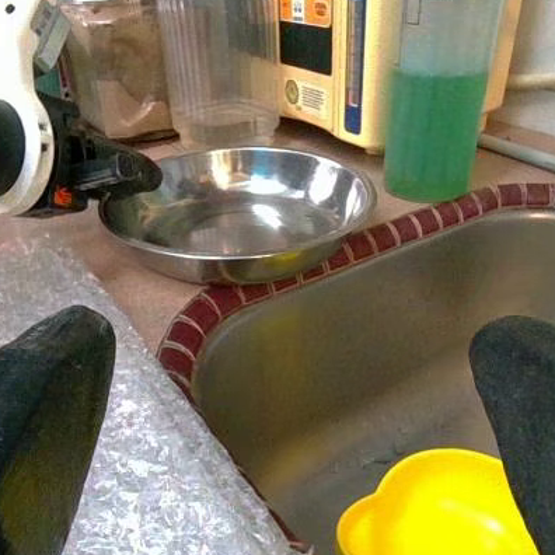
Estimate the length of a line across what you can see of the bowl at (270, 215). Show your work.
Actual size ≈ 15.2 cm
Endpoints: (100, 215), (369, 215)
Size in pixels = 369 - 100 = 269 px
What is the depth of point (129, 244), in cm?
29.9
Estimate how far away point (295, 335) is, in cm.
33.6
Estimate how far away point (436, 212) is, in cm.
37.2
